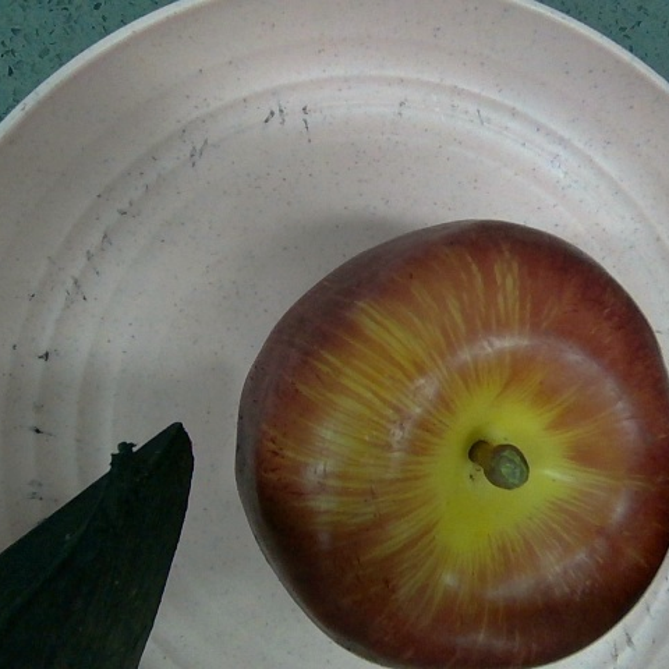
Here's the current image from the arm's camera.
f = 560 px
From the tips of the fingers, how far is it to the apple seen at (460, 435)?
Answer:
Approx. 25 mm.
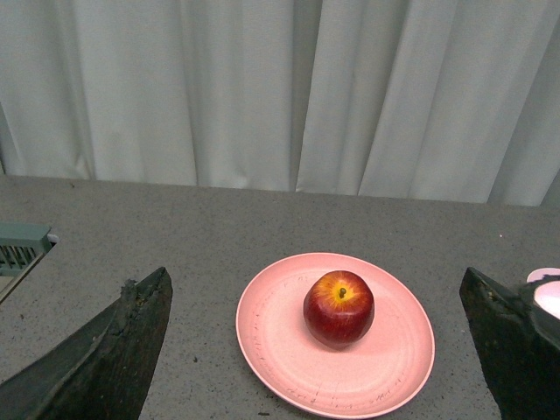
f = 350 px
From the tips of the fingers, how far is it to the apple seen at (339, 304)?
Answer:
Approx. 284 mm.
